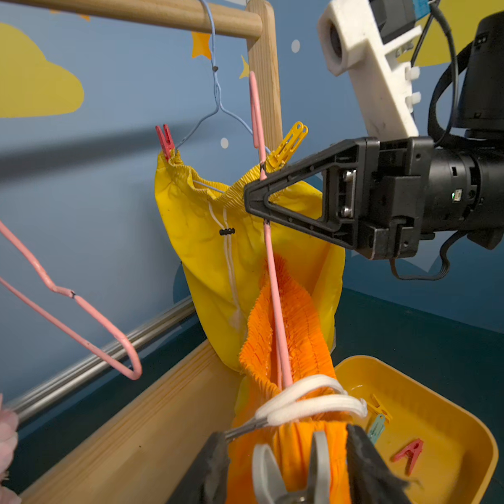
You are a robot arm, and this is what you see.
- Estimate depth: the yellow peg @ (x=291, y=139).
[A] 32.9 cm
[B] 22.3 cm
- A
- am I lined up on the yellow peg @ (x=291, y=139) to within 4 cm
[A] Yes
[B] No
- B
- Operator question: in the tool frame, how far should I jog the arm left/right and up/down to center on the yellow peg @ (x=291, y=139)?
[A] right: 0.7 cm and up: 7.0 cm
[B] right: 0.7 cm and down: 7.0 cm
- A
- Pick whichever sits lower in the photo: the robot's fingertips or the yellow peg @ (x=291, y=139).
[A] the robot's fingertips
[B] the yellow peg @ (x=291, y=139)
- A
